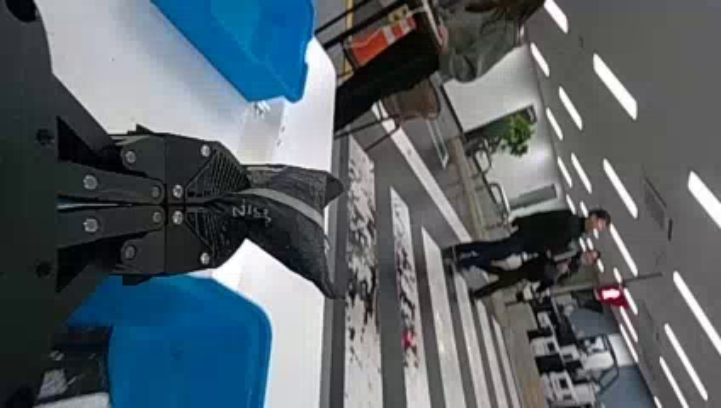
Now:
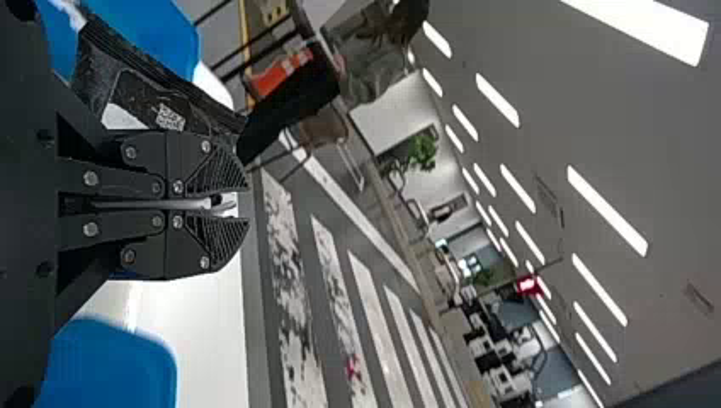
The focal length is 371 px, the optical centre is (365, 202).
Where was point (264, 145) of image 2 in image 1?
[357, 113]
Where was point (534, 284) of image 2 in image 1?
[620, 295]
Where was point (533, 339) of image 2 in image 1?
[606, 352]
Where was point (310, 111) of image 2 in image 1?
[405, 84]
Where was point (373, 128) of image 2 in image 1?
[466, 104]
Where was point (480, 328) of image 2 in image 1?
[547, 328]
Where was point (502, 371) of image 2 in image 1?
[564, 377]
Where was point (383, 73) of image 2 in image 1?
[488, 53]
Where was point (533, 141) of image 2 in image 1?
[650, 138]
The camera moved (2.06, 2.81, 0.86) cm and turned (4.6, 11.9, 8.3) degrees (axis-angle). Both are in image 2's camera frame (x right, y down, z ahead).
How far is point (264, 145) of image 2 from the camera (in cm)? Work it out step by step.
Match in image 1: (357, 113)
Lens distortion: small
With the camera's turn undone = (357, 113) rotated by (-4.6, -11.9, -8.3) degrees = (268, 150)
Shift in y = 150 − 145 = 5 px, too small to triangulate
Depth ≈ 218.6 cm
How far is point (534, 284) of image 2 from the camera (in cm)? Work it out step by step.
Match in image 1: (620, 295)
Lens distortion: small
With the camera's turn undone = (620, 295) rotated by (-4.6, -11.9, -8.3) degrees = (534, 286)
Shift in y = 286 − 284 = 2 px, too small to triangulate
Depth ≈ 679.5 cm
